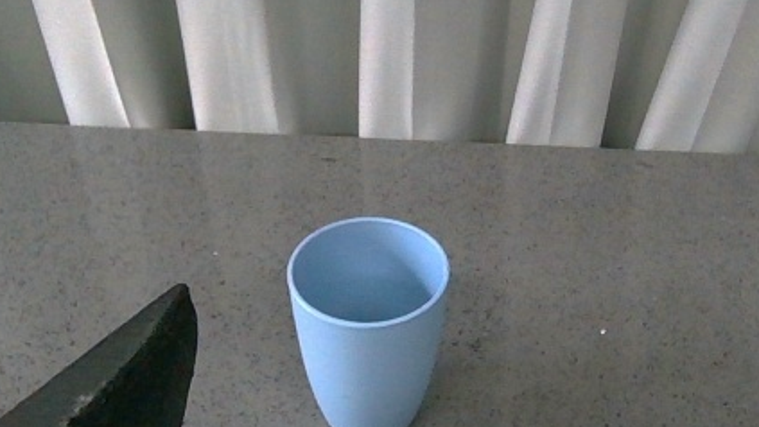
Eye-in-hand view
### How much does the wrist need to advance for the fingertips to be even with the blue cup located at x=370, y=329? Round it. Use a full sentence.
In the pointing direction, the distance still to close between the jaws and the blue cup located at x=370, y=329 is 15 cm.

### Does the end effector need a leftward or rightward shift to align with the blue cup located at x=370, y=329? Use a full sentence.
To bring the tool in line with the blue cup located at x=370, y=329, nudge it left.

